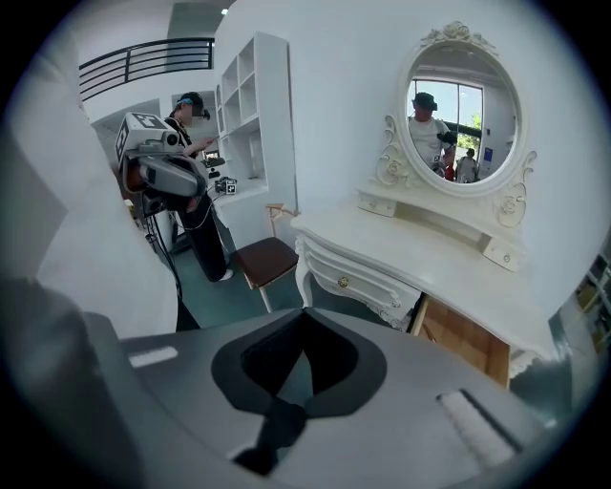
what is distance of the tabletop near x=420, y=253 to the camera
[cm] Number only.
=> 37.6
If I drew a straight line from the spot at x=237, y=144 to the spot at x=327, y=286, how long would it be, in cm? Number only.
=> 166.3
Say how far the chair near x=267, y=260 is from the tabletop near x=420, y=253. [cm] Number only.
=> 82.4
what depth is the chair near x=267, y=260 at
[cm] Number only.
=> 93.6
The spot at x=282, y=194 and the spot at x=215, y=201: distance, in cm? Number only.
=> 51.7
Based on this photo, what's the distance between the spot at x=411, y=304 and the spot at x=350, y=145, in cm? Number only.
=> 80.0
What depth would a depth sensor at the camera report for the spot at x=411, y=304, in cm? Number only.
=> 31.0
